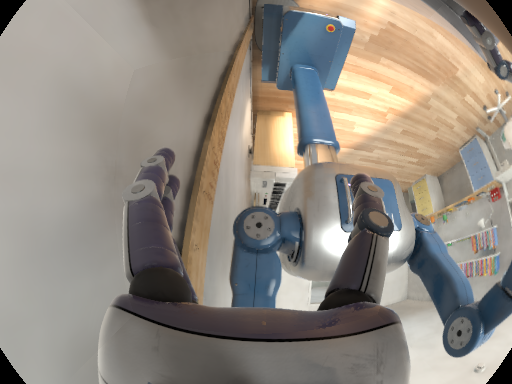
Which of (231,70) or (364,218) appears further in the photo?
(231,70)

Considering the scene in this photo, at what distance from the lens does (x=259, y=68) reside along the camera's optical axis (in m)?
1.152

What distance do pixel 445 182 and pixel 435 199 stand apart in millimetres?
489

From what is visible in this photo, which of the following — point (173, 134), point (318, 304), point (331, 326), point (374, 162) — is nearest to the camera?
point (331, 326)

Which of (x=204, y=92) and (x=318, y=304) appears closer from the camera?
(x=204, y=92)

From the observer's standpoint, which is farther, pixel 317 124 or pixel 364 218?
pixel 317 124

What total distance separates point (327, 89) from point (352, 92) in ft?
1.195

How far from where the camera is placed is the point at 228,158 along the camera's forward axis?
0.662 m

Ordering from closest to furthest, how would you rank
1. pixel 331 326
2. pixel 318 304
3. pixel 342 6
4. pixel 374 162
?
pixel 331 326, pixel 342 6, pixel 374 162, pixel 318 304

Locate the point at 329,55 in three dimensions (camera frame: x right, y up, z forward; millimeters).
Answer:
(419, 779, 764)

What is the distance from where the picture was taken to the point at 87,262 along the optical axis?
85 millimetres

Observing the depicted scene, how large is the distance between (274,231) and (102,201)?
0.277 meters

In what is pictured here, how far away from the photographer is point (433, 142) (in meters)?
1.470

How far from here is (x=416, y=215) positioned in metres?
0.356

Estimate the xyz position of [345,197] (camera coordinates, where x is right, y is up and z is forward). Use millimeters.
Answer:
(171, -10, 315)

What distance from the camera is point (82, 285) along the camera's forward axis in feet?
0.244

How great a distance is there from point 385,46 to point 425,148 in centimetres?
167.1

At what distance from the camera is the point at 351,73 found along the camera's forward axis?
1.060 meters

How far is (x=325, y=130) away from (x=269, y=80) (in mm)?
675

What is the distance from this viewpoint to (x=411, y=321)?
1351 mm

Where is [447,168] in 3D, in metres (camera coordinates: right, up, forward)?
(3.346, 0.411, 1.852)

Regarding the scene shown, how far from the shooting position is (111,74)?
8.9 centimetres
